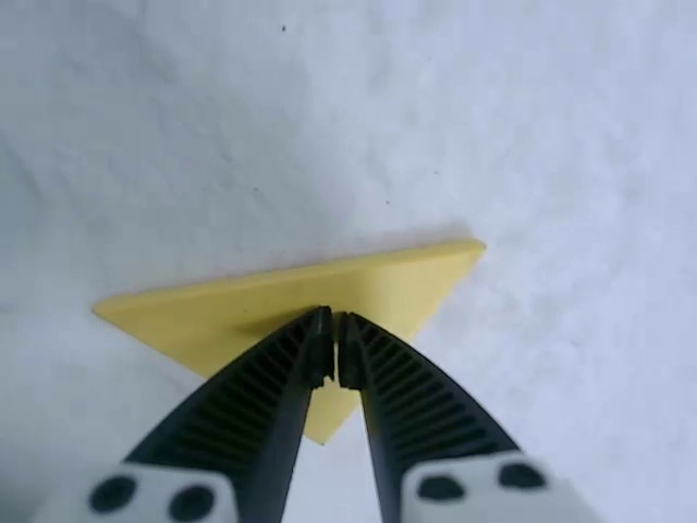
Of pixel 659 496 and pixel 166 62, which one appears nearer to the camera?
pixel 166 62

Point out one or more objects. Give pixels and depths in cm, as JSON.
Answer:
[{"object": "yellow triangle", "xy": [251, 300], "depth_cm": 12.6}, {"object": "table", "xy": [523, 108], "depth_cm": 12.1}]

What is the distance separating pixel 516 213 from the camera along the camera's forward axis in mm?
128

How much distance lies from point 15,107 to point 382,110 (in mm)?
84

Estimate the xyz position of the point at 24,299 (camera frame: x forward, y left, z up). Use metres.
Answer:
(0.122, 0.083, -0.009)

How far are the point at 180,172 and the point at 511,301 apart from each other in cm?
9.2

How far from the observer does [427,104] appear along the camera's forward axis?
0.119 meters

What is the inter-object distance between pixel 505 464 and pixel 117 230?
0.100 metres

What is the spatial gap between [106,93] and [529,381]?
13.2 centimetres

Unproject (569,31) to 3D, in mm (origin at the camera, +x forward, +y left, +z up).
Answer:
(117, -50, 55)

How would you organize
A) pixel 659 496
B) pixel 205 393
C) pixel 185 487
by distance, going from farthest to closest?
pixel 659 496 > pixel 205 393 > pixel 185 487

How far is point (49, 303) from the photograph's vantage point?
12.3 cm

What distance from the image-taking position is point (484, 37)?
116 millimetres

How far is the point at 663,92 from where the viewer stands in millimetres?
124

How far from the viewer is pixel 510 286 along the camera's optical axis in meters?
0.133

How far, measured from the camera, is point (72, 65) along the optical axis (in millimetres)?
110

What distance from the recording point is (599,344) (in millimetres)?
140
